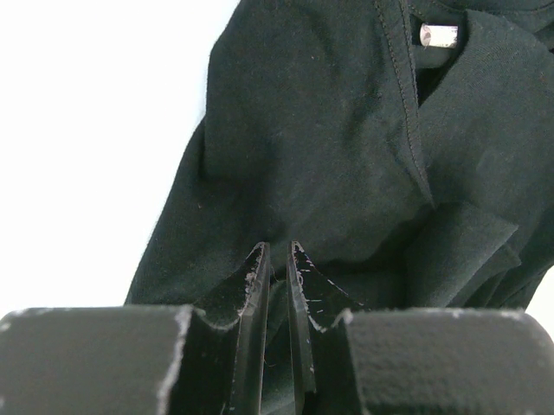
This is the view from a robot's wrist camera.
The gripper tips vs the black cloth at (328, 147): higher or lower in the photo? The gripper tips are lower in the photo.
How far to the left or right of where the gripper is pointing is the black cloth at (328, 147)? From here, 2.5 cm right.
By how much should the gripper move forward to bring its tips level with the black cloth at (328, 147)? Estimated 3.2 cm.
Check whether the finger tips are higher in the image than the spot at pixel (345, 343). Yes.
